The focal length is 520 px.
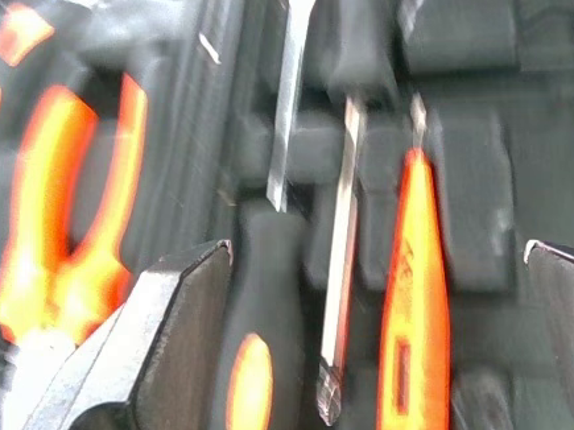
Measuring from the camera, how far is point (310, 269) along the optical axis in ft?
0.485

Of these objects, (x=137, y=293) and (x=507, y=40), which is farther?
(x=507, y=40)

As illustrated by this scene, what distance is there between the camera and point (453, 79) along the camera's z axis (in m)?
0.163

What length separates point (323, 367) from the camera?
13.5 centimetres

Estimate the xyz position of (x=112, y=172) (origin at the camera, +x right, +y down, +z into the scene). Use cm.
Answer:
(-5.8, -1.4, 18.3)

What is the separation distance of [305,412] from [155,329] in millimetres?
75

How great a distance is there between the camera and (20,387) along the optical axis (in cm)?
15.9

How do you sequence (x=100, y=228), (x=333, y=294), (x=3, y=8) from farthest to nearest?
(x=3, y=8)
(x=100, y=228)
(x=333, y=294)

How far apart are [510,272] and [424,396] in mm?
43

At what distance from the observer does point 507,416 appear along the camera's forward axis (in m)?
0.114

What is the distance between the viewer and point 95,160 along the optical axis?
18.9 centimetres

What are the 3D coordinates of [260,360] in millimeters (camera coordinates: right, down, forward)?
(-7, 38, 136)

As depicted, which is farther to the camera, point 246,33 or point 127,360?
point 246,33

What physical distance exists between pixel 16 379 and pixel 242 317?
0.074 m

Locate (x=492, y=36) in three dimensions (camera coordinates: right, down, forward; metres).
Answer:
(0.063, -0.055, 0.156)

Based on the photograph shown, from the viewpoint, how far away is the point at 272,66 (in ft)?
0.595

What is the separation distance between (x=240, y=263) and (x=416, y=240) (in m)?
0.051

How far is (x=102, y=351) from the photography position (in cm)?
6.9

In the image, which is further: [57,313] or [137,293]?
[57,313]

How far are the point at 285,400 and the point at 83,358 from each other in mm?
75

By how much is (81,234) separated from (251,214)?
6.2 centimetres

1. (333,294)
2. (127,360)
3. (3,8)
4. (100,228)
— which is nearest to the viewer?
(127,360)

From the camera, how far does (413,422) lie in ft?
0.375
